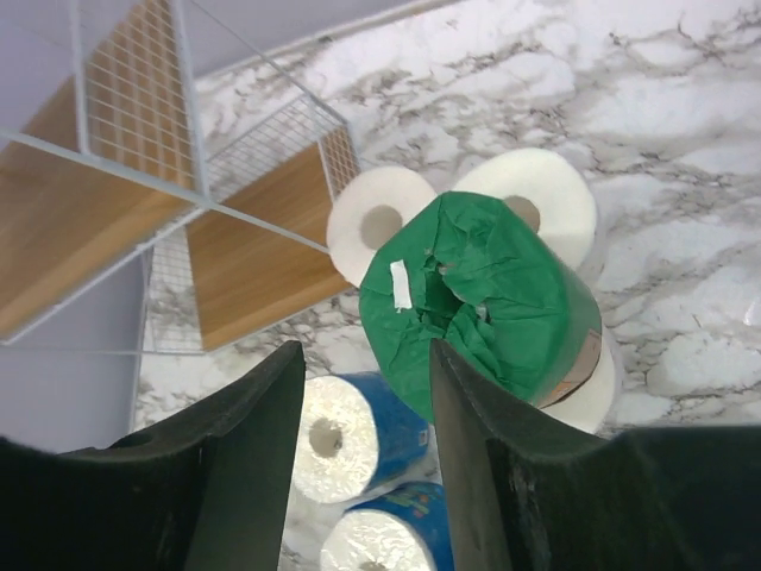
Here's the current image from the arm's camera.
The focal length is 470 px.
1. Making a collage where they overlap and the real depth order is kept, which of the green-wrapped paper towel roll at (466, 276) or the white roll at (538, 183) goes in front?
the green-wrapped paper towel roll
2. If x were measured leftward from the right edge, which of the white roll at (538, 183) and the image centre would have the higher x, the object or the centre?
the centre
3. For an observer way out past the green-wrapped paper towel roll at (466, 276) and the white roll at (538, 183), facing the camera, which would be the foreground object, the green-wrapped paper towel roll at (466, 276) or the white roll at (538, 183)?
the white roll
